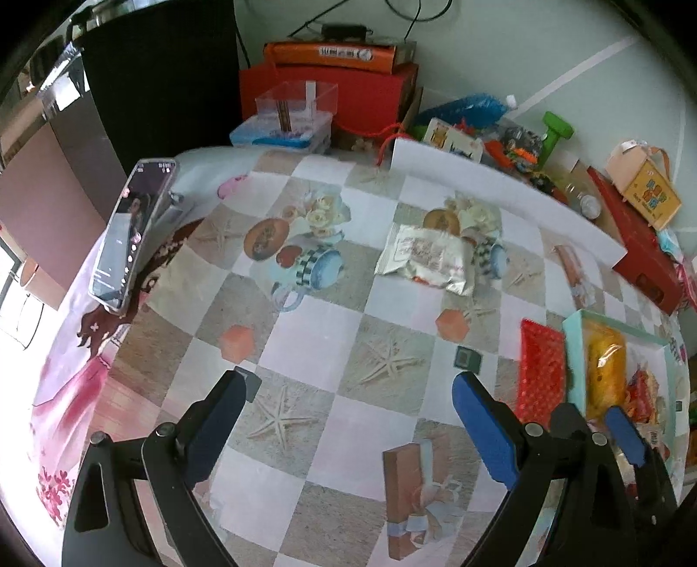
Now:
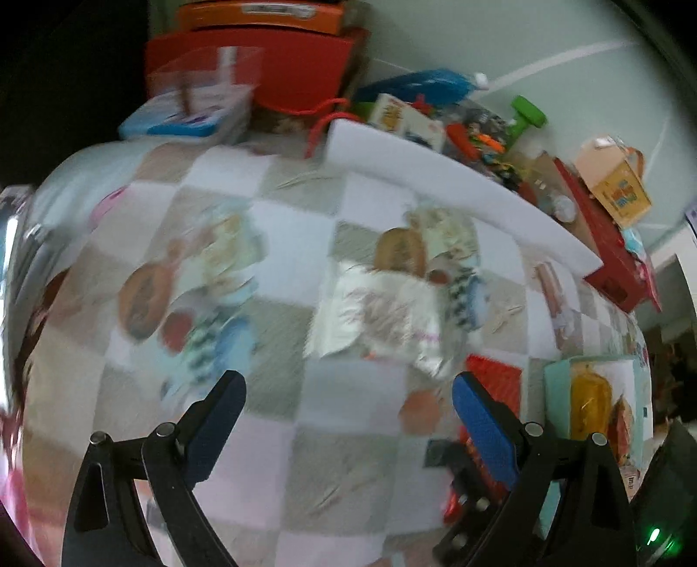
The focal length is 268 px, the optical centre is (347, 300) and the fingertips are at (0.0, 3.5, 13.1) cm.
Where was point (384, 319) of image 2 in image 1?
[425, 254]
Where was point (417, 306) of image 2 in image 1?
[448, 249]
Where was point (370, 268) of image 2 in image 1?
[418, 227]
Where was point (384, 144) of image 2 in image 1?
[431, 155]
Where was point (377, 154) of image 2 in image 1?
[426, 162]
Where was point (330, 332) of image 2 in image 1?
[391, 260]
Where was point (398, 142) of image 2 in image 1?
[442, 154]
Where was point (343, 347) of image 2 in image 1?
[398, 267]
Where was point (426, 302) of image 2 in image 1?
[455, 247]
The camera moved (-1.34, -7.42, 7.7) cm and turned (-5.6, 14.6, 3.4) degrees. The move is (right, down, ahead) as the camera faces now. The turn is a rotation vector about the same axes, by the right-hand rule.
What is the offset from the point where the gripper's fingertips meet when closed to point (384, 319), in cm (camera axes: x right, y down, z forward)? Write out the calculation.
Match in image 1: (425, 254)
Lens distortion: small
Without the rotation = (425, 254) rotated by (5.6, -14.6, -3.4) degrees = (352, 226)
Parallax in y = 226 - 319 = -93 px
Pixels from centre = 226 - 300 = -74 px
Depth = (focal length * move down - pixels from centre * move ahead) / parallax = (268 * (-7.42) - (-74) * 7.7) / (-93) = (-1988.56 - (-569.8)) / (-93) = -1418.76 / (-93) = 15.3 cm
Right of the camera = (x - centre x) * depth / focal length = (384 - 347) * 15.3 / 268 = 2.1 cm
Down from the camera = (y - centre y) * depth / focal length = (319 - 300) * 15.3 / 268 = 1.1 cm
From the fingertips = (right, down, depth) - fingertips = (2.1, 1.1, 15.3) - (0.0, 3.5, 13.1) = (2.1, -2.4, 2.2) cm
Between the fingers? no
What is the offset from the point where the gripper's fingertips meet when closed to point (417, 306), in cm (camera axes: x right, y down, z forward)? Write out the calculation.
Match in image 1: (448, 249)
Lens distortion: small
Without the rotation = (448, 249) rotated by (5.6, -14.6, -3.4) degrees = (373, 221)
Parallax in y = 221 - 306 = -85 px
Pixels from centre = 221 - 300 = -79 px
Depth = (focal length * move down - pixels from centre * move ahead) / parallax = (268 * (-7.42) - (-79) * 7.7) / (-85) = (-1988.56 - (-608.3)) / (-85) = -1380.26 / (-85) = 16.2 cm
Right of the camera = (x - centre x) * depth / focal length = (417 - 347) * 16.2 / 268 = 4.2 cm
Down from the camera = (y - centre y) * depth / focal length = (306 - 300) * 16.2 / 268 = 0.4 cm
From the fingertips = (right, down, depth) - fingertips = (4.2, 0.4, 16.2) - (0.0, 3.5, 13.1) = (4.2, -3.1, 3.1) cm
Between the fingers? no
